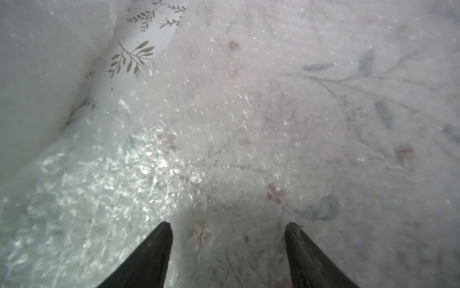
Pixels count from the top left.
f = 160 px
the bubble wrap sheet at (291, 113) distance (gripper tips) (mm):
88
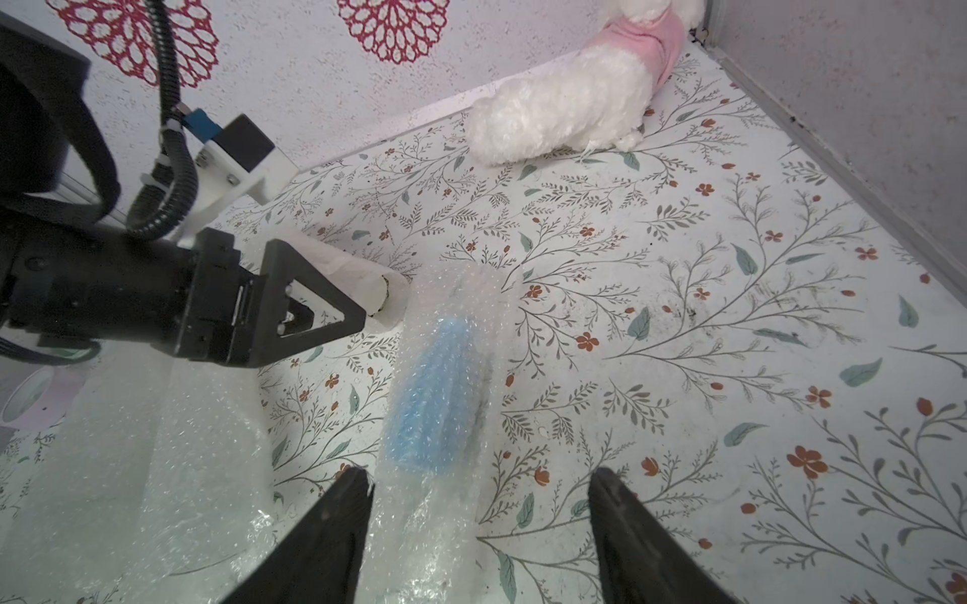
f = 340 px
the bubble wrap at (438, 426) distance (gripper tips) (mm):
195
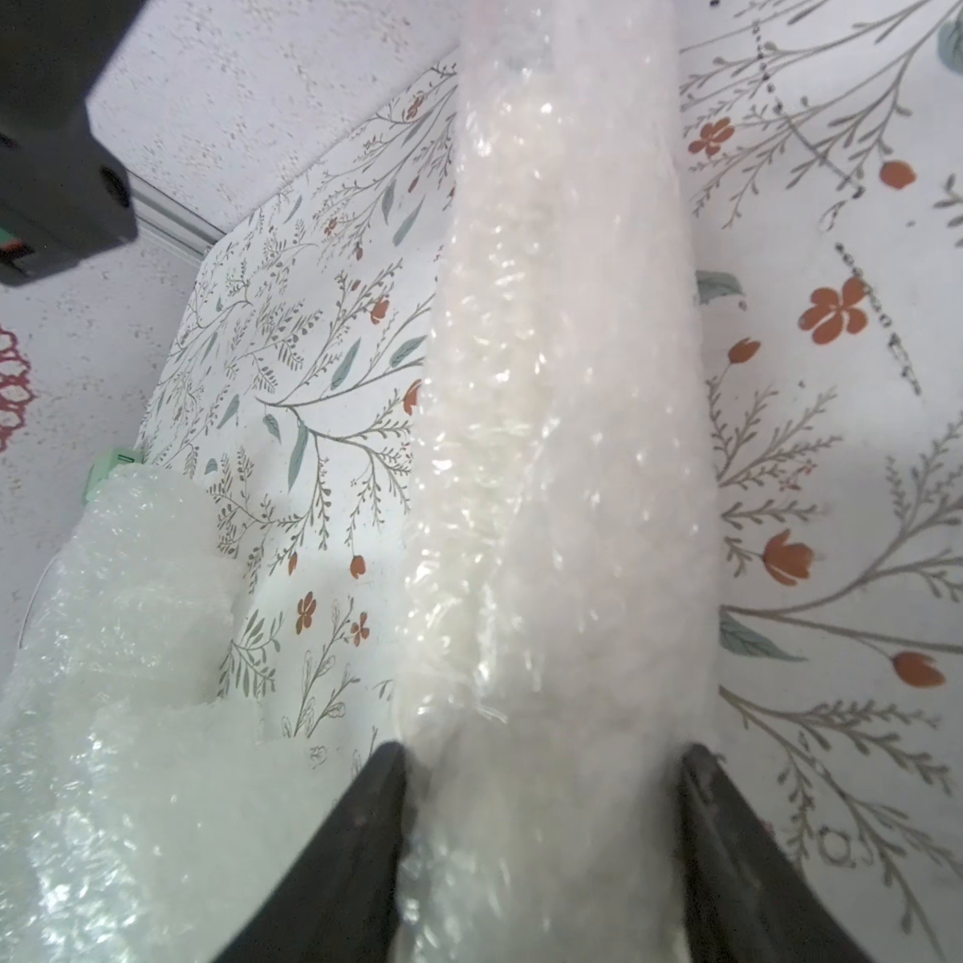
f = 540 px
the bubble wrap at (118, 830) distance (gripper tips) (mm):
126
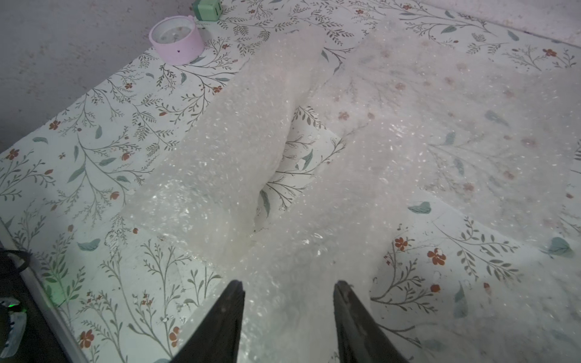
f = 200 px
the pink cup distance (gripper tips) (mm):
444
